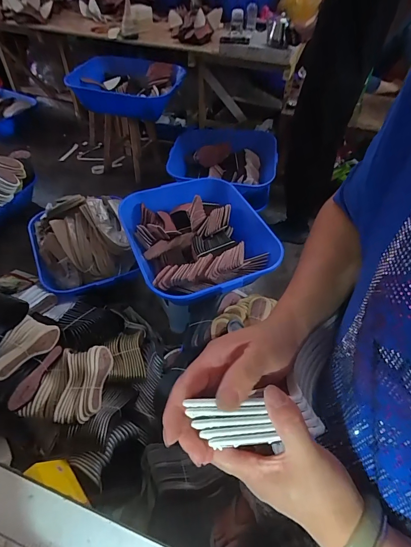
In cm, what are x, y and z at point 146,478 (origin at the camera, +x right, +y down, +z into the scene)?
(-20.7, 72.7, 119.5)

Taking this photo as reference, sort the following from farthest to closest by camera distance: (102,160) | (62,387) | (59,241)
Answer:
(102,160), (59,241), (62,387)

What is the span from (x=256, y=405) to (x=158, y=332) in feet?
4.64

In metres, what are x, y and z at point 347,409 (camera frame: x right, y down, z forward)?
(0.120, 0.116, 0.286)

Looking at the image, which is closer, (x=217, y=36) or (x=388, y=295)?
(x=388, y=295)

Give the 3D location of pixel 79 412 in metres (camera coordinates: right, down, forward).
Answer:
(-0.403, 0.446, 1.085)

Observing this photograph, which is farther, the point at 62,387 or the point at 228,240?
the point at 228,240

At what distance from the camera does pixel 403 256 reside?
209mm

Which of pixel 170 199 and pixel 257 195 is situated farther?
pixel 257 195

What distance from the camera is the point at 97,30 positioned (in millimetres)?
2162

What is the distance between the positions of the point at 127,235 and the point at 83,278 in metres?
0.34

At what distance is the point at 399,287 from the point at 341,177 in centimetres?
235.8

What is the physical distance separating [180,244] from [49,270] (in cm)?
69.3

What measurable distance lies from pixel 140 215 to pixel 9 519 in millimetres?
1193

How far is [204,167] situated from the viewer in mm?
2306

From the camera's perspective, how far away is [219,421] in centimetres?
25.0

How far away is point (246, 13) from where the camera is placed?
2.05 m

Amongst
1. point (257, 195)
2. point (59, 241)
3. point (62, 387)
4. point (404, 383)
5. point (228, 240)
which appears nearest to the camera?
point (404, 383)

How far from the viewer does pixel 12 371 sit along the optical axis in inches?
40.81

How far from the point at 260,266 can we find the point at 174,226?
46.5 cm

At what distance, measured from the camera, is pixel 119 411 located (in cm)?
114.9

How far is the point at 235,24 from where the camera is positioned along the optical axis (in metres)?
2.10

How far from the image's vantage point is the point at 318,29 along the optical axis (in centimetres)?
129.7
